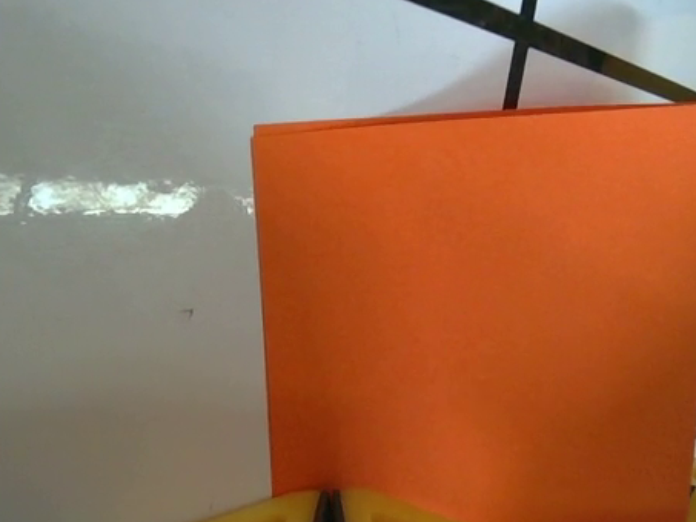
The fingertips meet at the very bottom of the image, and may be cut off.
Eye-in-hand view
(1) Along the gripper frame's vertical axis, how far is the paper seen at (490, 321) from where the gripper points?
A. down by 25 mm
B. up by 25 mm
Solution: B
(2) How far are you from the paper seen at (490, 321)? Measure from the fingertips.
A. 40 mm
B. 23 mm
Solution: A
